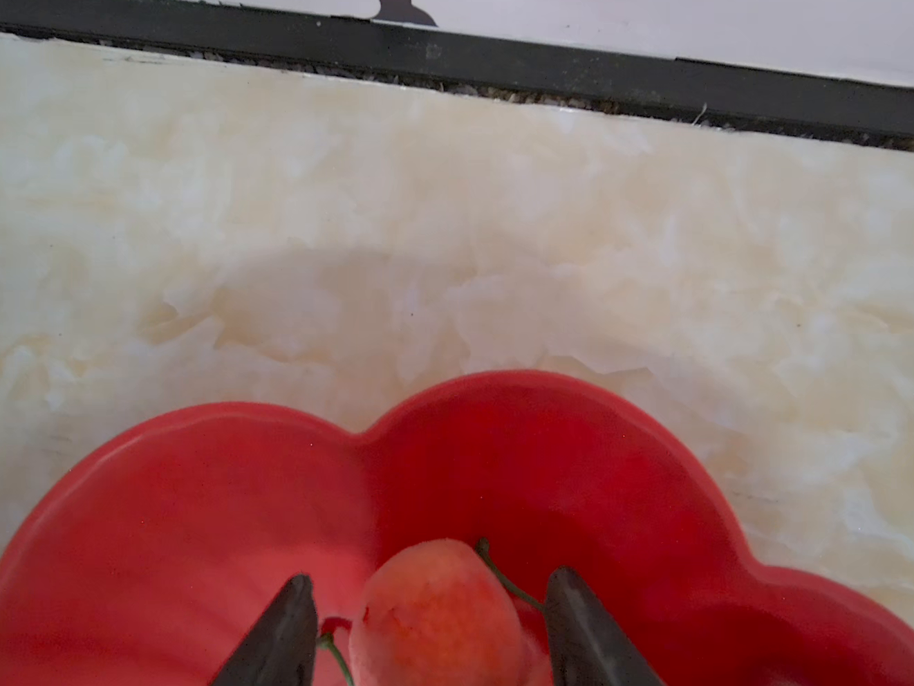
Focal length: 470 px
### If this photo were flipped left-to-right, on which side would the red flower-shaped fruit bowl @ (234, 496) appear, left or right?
right

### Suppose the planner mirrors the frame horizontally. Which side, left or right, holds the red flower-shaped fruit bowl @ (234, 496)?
right

